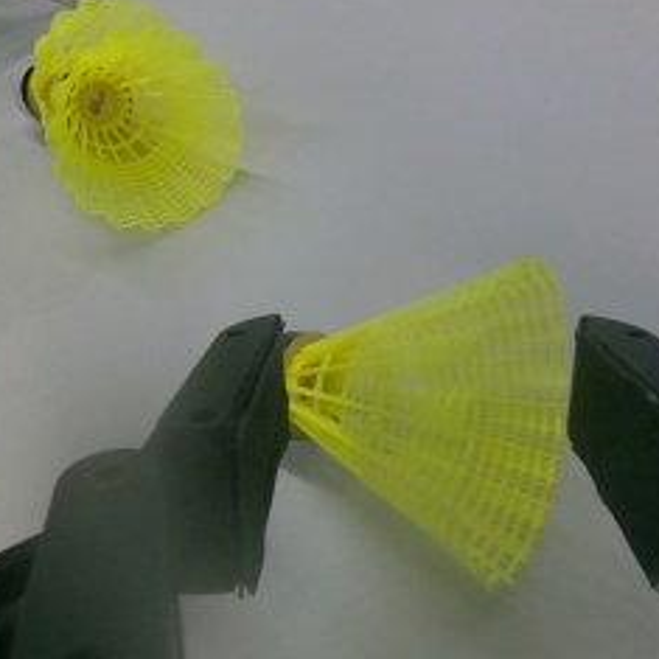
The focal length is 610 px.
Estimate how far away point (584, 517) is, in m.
0.139
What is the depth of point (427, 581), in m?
0.135
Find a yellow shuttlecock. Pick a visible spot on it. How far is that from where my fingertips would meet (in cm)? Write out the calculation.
Where the fingertips would meet: at (423, 368), depth ≈ 11.2 cm
Yellow shuttlecock: at (133, 102), depth ≈ 23.2 cm
Forward = object depth - fingertip depth = 23.2 - 11.2 = 12.0 cm
Right of the fingertips ≈ -10.1 cm
Down from the fingertips ≈ -9.3 cm
Distance = √(forward² + right² + down²) = √(12.0² + (-10.1)² + (-9.3)²) = 18.2 cm
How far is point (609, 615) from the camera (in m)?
0.127
